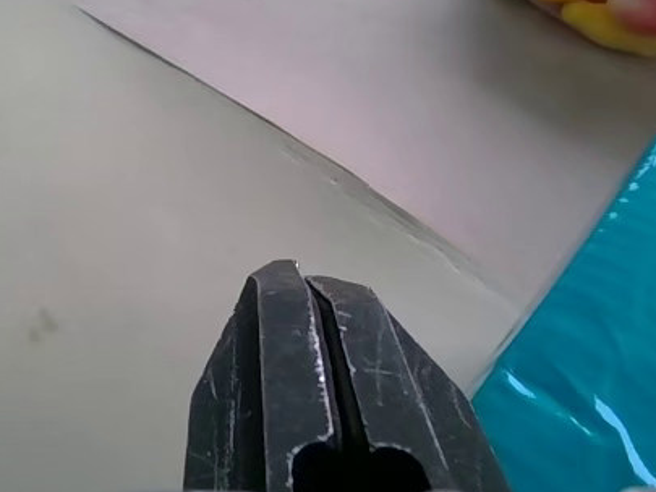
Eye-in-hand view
Tell me which of pixel 647,39 and pixel 535,225 sits nearer to the lens.
pixel 535,225

In this picture, how far from the camera is pixel 170,118?
approximately 24.5cm

How much more depth does pixel 400,5 have than pixel 384,275?
approximately 8.8cm

At what distance from the camera does pixel 211,191 appear?
approximately 22.4cm

Say the depth of pixel 519,97.
approximately 26.4cm

How far are pixel 400,5 and pixel 384,275 from each other?
approximately 14.8cm

